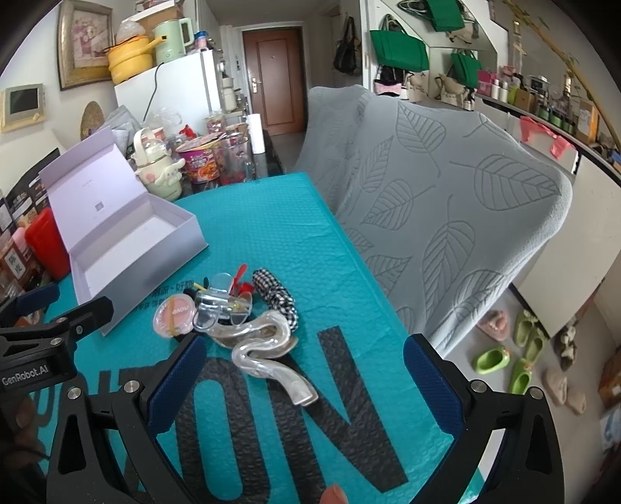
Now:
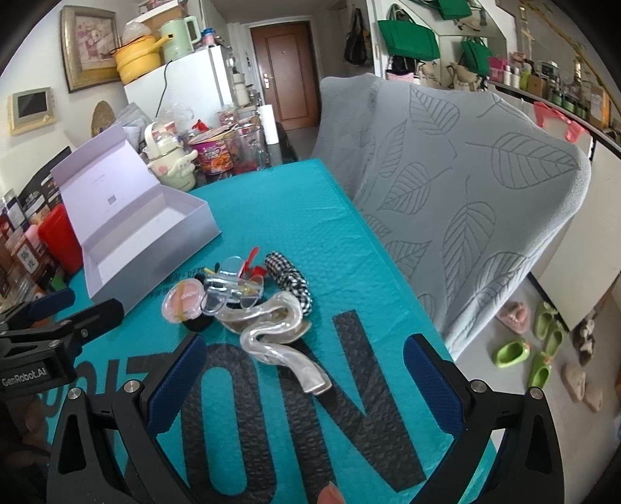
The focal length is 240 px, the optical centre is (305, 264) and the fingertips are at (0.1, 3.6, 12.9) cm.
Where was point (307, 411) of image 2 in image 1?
[295, 421]
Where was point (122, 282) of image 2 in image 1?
[112, 291]
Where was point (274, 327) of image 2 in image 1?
[264, 344]
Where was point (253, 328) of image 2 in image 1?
[243, 345]
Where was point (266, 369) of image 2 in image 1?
[255, 382]
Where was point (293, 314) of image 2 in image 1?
[281, 331]
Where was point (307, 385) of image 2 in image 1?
[296, 398]
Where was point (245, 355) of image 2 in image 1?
[235, 369]
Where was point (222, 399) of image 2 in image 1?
[215, 410]
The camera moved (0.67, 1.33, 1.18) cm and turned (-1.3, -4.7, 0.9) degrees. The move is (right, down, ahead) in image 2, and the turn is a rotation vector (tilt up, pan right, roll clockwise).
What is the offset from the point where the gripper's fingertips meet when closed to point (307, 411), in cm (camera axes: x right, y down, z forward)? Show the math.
Same point in image 1: (295, 421)
Lens distortion: too large to triangulate
Estimated depth ≈ 16.5 cm
Right of the camera ≈ 0.2 cm
Down from the camera ≈ 11.7 cm
From the fingertips = (right, down, depth) - fingertips = (0.2, 11.7, 16.5) - (0.1, 3.6, 12.9) = (0.1, 8.1, 3.6) cm
Would the fingertips close on that exact spot? no
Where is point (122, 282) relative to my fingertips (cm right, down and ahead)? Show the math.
Same point in image 1: (112, 291)
Lens distortion: too large to triangulate
Estimated depth ≈ 24.5 cm
Right of the camera ≈ -23.8 cm
Down from the camera ≈ 2.3 cm
From the fingertips = (right, down, depth) - fingertips = (-23.8, 2.3, 24.5) - (0.1, 3.6, 12.9) = (-23.9, -1.3, 11.6) cm
Would the fingertips close on that exact spot? no
